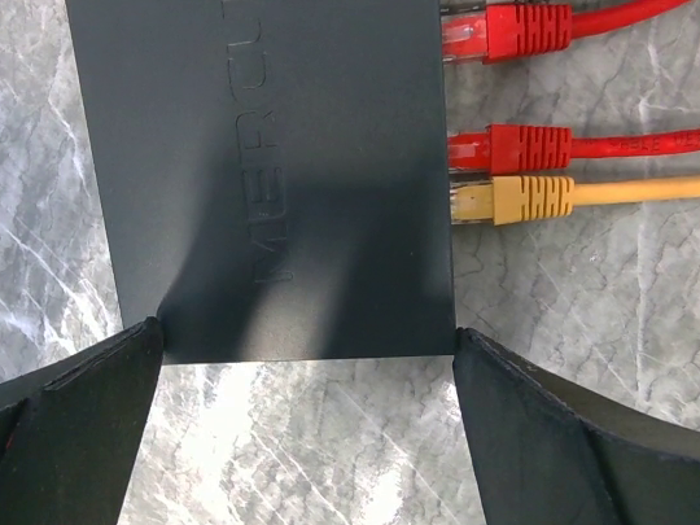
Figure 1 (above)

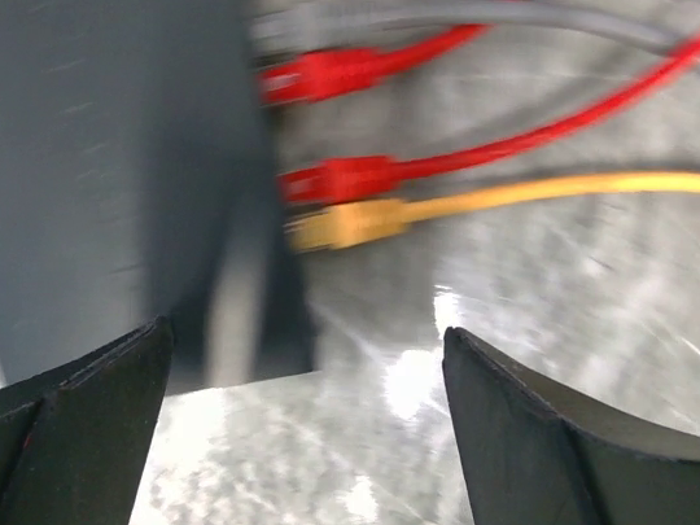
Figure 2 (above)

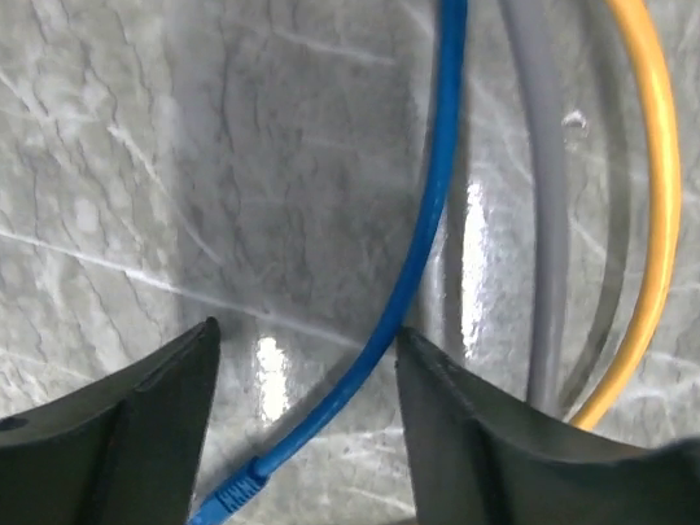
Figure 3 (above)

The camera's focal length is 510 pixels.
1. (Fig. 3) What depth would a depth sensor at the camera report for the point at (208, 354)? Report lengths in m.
Close to 0.135 m.
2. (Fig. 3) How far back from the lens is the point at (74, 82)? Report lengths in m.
I'd say 0.129 m.
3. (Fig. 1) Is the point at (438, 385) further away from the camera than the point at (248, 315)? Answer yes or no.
yes
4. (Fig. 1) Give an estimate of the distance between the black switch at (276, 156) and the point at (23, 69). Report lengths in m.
About 0.101 m.
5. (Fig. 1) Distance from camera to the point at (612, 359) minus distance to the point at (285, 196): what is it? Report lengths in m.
Depth difference is 0.025 m.
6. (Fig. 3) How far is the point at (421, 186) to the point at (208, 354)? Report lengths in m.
0.073 m or so.
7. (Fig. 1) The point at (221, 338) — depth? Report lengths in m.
The point at (221, 338) sits about 0.148 m away.
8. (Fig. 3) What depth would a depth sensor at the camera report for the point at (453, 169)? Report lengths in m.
Approximately 0.138 m.
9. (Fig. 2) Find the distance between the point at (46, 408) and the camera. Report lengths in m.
Estimated at 0.083 m.
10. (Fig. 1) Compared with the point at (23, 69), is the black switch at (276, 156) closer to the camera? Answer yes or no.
yes
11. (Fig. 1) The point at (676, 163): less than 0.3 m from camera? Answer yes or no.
yes
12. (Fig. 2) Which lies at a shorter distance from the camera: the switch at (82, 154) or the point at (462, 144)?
Closer: the switch at (82, 154)
